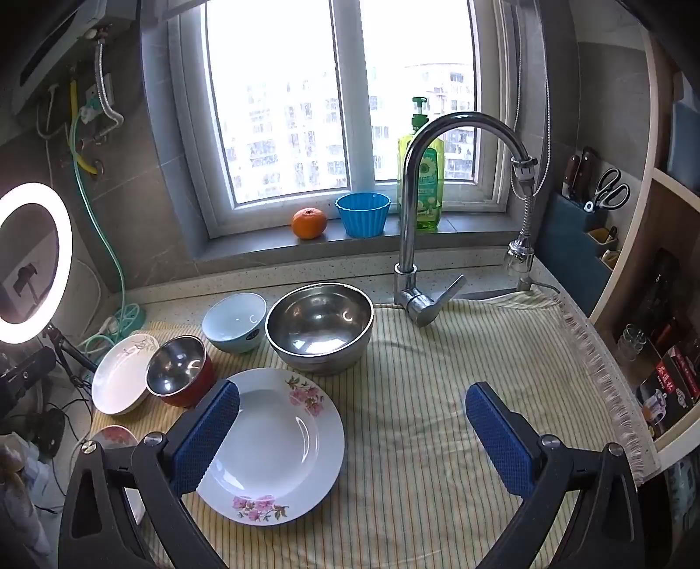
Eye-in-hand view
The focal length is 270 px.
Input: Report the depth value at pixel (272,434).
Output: 29.5 centimeters.
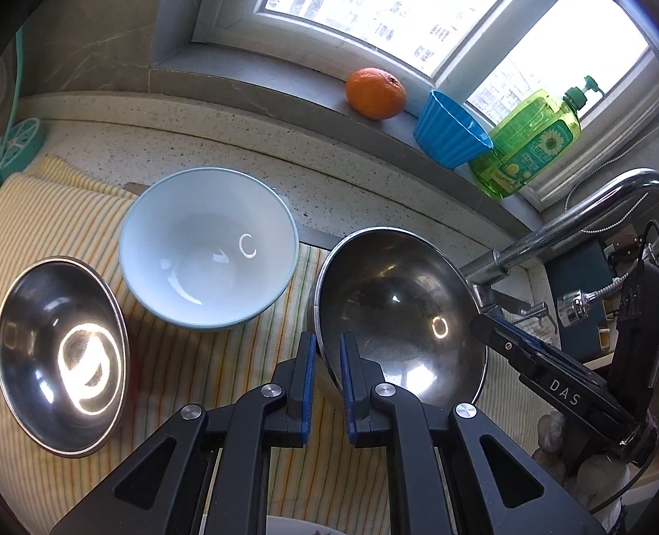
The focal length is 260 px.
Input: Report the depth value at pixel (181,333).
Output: 15.6 centimeters.
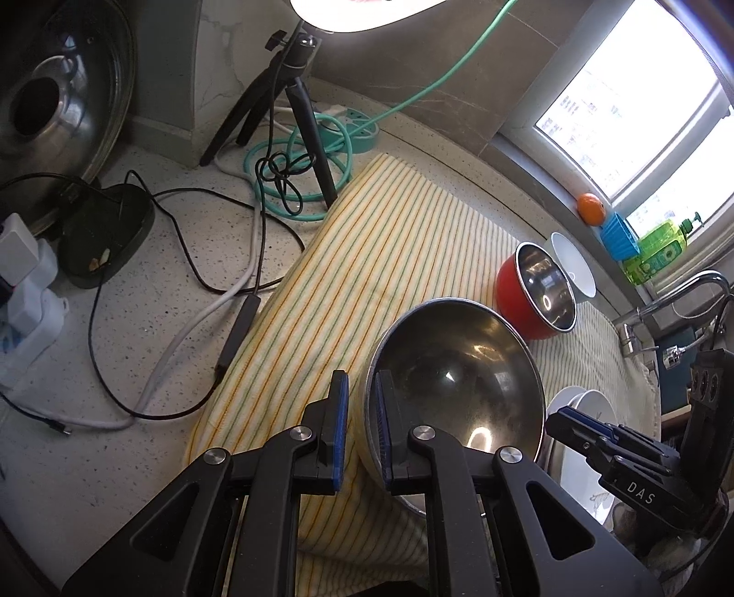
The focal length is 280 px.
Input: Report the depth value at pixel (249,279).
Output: 24.5 centimeters.
